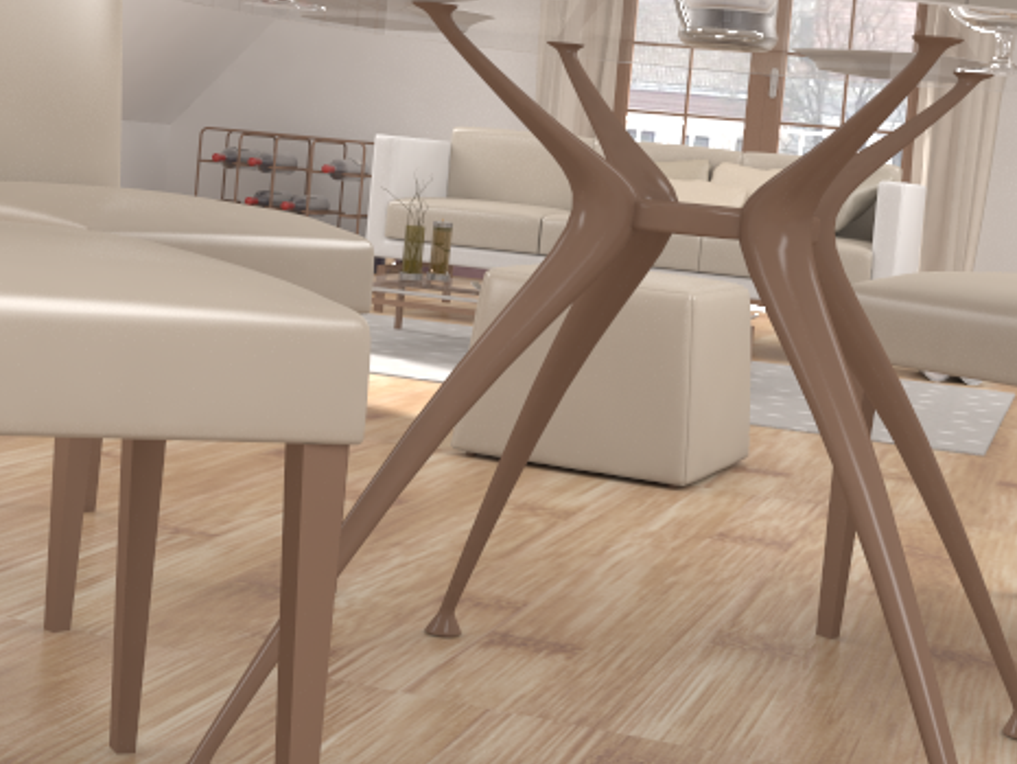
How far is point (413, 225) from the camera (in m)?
6.010
